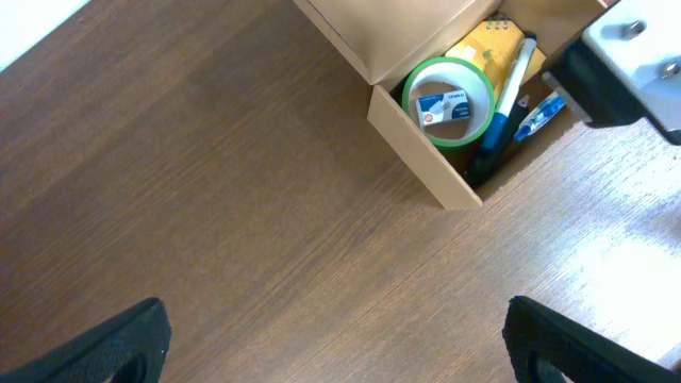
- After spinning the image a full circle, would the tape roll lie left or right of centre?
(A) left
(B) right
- B
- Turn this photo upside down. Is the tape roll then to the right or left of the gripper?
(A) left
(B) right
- A
